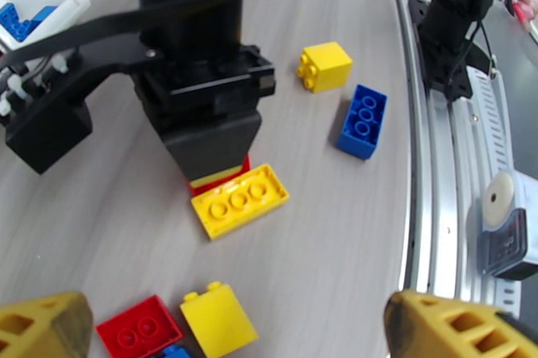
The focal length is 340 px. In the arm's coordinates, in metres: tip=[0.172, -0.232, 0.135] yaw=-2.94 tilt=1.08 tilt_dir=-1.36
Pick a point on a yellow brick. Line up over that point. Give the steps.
Yellow brick: pixel (218, 322)
Going straight down, the gripper lands at: (237, 335)
Error right in the picture ≈ -0.011 m
Error up in the picture ≈ 0.008 m
Picture right, in the arm's axes = (cos(yaw), sin(yaw)) = (cos(-2.94), sin(-2.94)) = (-0.980, -0.200)
Picture up, in the arm's axes = (-sin(yaw), cos(yaw)) = (0.200, -0.980)
Move = error right × picture right + error up × picture up = -0.011 × (-0.980, -0.200) + 0.008 × (0.200, -0.980) = (0.012, -0.006) m
Target = tip + move = (0.172, -0.232) + (0.012, -0.006) = (0.184, -0.238) m
Distance to move = √(0.012² + (-0.006)²) = 0.013 m
Lined up before moving (within 0.02 m)? 0.013 < 0.02, so yes
